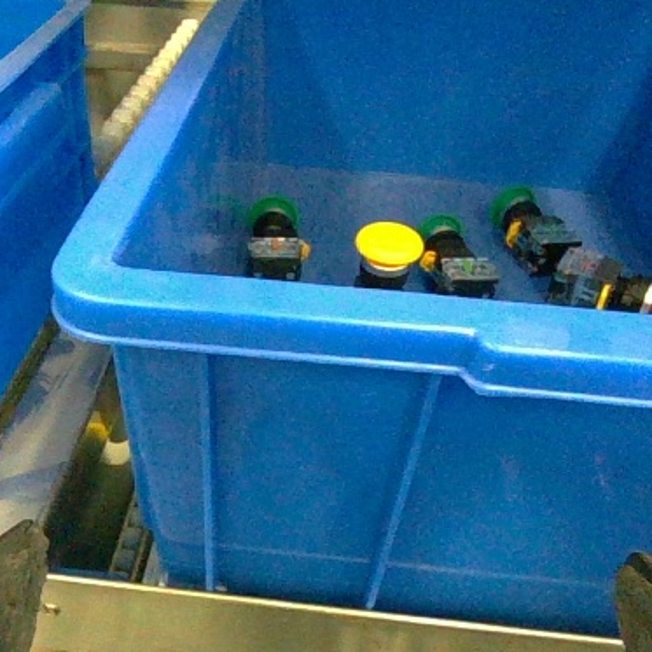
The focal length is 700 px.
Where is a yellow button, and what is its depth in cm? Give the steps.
Location: (385, 243)
Endpoints: (355, 245), (423, 245)
Span in the image = 423 − 355 = 68 px
Real span ≈ 4.1 cm
Depth = focal length × real span ÷ span in the image = 700 × 4.1 ÷ 68 = 42.2 cm
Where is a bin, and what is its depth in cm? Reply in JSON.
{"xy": [413, 450], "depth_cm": 21.4}
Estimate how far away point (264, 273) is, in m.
0.484
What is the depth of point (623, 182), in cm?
58.6
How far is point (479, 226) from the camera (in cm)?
57.5
